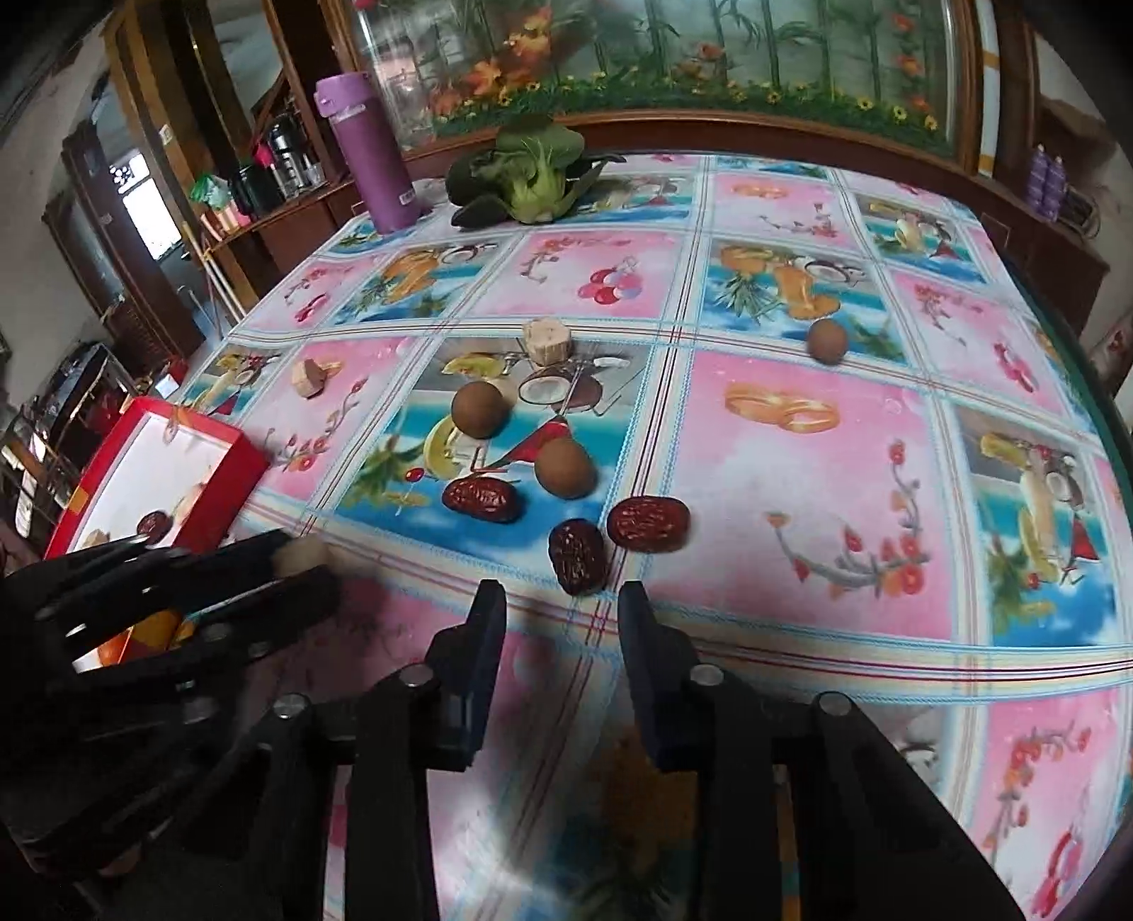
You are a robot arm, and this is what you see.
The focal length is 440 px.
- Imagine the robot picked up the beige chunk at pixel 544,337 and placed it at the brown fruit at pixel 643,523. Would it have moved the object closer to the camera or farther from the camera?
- closer
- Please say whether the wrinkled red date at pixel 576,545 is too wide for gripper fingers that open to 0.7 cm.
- yes
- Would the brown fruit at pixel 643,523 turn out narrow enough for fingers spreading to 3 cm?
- yes
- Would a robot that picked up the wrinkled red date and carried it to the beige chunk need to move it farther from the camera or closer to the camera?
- farther
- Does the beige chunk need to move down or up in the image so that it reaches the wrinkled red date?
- down
